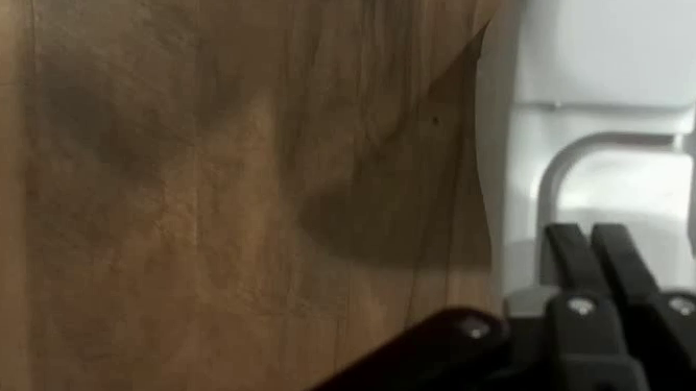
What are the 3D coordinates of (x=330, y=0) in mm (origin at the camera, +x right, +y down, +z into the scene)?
(-15, -186, 742)

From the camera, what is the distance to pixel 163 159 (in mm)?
786

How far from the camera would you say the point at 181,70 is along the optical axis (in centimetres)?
76.9

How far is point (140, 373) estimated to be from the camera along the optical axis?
830mm

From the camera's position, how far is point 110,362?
0.830 meters

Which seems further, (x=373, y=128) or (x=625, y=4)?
(x=373, y=128)

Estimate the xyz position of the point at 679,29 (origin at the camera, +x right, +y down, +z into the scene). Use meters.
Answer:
(0.072, -0.036, 0.158)

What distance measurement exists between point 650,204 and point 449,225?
606mm

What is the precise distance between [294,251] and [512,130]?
0.624 meters

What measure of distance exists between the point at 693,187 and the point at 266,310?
26.44 inches

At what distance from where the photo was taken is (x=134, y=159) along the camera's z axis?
0.789 metres

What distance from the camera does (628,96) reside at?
164mm

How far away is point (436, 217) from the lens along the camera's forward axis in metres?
0.770

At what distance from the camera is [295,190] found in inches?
30.66

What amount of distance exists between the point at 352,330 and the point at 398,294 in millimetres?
61

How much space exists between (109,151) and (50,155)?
5.7cm

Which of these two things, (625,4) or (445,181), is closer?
(625,4)

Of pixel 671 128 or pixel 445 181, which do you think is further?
pixel 445 181

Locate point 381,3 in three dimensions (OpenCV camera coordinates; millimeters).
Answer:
(33, -184, 737)

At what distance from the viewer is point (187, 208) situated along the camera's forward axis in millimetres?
792

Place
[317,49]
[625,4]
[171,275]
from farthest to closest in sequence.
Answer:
[171,275] > [317,49] > [625,4]

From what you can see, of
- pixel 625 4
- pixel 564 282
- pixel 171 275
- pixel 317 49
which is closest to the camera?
pixel 564 282

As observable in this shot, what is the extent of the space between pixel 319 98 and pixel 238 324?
24.9 cm
